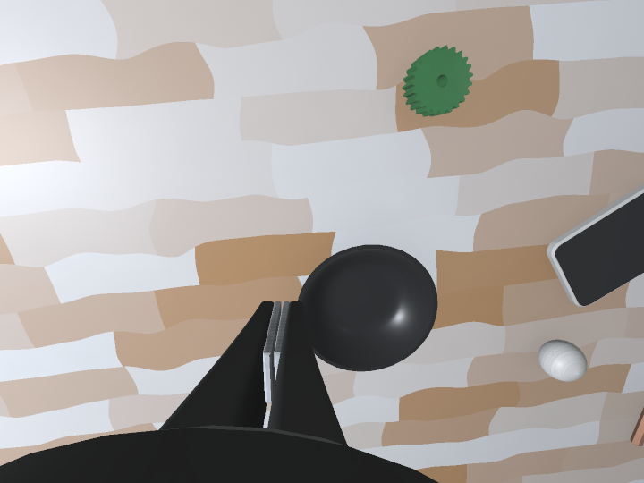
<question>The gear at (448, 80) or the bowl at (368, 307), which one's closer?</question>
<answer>The gear sits closer.</answer>
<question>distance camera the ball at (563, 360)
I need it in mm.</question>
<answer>Around 259 millimetres.</answer>
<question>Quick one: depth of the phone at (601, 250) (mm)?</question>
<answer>Estimated at 253 millimetres.</answer>
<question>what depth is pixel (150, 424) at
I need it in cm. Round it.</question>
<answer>Maybe 29 centimetres.</answer>
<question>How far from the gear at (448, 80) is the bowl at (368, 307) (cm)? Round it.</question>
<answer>Around 17 centimetres.</answer>
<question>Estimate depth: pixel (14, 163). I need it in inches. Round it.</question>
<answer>It's 8 inches away.</answer>
